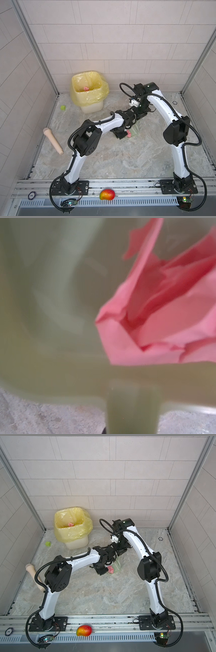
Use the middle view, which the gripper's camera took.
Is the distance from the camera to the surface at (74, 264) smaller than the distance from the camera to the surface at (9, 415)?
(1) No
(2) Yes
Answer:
(2)
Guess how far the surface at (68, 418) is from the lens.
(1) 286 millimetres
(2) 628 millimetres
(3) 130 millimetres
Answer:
(3)
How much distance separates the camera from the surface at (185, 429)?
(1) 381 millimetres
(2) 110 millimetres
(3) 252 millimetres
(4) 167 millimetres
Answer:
(2)
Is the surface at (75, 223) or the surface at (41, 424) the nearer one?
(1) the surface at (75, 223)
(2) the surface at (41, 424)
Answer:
(1)
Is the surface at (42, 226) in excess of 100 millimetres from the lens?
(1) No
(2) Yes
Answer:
(1)
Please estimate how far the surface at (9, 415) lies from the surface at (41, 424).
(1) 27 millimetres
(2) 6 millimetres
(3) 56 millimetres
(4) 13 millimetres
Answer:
(1)
